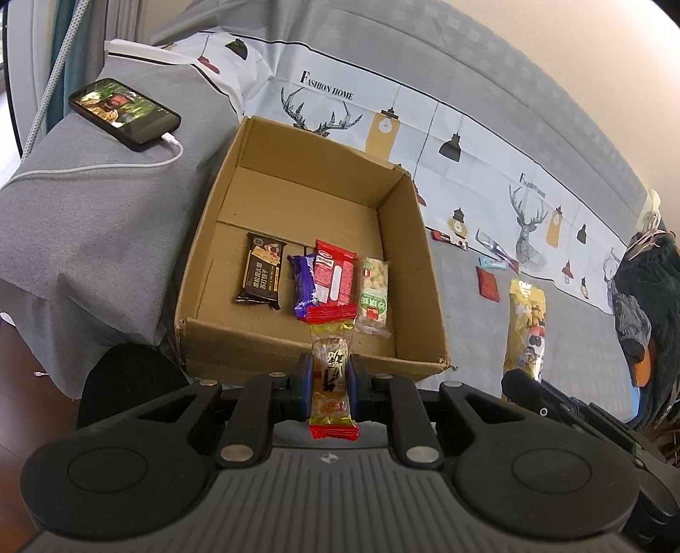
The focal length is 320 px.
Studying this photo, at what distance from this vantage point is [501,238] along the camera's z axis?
28.91 inches

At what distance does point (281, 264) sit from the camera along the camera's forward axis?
413 mm

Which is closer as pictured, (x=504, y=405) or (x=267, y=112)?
(x=504, y=405)

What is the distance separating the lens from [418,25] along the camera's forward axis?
52.4 cm

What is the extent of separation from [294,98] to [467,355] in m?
0.617

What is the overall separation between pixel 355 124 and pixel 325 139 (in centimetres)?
22.9

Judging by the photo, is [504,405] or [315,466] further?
[504,405]

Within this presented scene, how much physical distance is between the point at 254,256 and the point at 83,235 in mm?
222

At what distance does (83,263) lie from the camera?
211 millimetres

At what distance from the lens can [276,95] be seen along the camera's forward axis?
57.9 centimetres

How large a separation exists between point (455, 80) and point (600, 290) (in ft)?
3.007

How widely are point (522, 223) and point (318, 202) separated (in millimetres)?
587

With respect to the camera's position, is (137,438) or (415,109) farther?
(415,109)

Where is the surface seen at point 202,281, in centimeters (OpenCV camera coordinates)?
(-15.7, -0.3, 36.3)

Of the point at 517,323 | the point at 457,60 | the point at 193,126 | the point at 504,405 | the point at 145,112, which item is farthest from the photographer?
the point at 457,60

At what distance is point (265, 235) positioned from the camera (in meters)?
0.446

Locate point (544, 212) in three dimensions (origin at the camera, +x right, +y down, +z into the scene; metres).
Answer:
(0.624, -0.213, 0.758)

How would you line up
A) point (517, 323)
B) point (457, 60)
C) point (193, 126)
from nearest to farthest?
point (517, 323)
point (193, 126)
point (457, 60)

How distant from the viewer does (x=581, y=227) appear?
31.85 inches

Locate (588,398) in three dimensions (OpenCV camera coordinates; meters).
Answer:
(0.673, 0.300, 0.584)

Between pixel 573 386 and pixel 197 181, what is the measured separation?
2.921 ft

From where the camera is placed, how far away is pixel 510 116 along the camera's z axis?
25.26 inches

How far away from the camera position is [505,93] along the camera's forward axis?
612 millimetres
